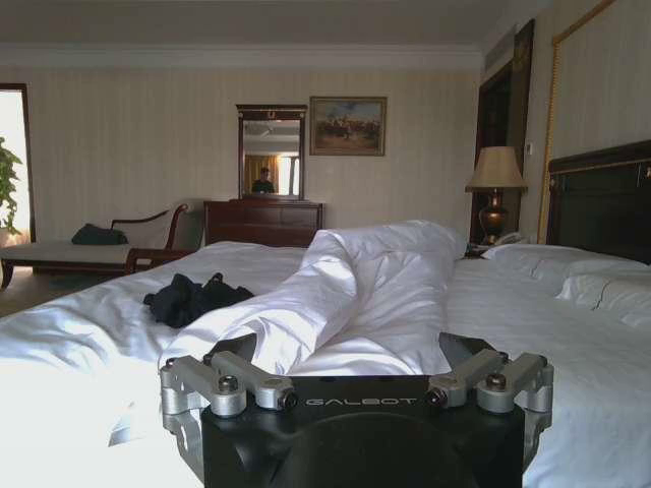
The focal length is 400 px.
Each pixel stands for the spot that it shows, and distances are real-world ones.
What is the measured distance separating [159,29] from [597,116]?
12.380 ft

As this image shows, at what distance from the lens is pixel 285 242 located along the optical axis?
154.51 inches

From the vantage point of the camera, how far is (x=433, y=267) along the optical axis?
46.77 inches

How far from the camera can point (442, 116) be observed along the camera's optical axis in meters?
4.17

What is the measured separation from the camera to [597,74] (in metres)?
2.15

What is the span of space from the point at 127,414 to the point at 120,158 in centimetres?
440.8

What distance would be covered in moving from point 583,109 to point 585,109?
0.041ft

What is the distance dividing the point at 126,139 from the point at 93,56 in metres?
0.94

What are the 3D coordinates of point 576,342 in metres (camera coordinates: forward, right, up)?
(0.984, 0.615, -0.228)

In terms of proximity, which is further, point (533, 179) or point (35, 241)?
point (35, 241)

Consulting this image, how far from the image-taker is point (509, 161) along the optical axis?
285.1 centimetres

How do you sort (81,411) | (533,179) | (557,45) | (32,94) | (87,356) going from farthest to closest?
(32,94) > (533,179) > (557,45) > (87,356) > (81,411)

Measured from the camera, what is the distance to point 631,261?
1.67 metres

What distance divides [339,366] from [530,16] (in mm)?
3366

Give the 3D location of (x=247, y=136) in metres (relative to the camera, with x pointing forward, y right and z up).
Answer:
(4.244, -0.846, 1.201)

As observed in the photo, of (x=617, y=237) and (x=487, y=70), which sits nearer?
(x=617, y=237)

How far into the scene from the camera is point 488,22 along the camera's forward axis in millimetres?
3546

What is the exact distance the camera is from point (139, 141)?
14.271 feet

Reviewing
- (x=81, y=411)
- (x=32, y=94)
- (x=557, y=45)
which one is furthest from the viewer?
(x=32, y=94)

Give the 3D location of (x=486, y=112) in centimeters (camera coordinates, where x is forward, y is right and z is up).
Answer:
(399.6, 159.5, 138.0)

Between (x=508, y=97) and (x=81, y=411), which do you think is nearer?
(x=81, y=411)

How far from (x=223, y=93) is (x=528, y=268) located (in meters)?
3.58

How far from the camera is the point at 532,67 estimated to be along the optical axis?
292.4 centimetres
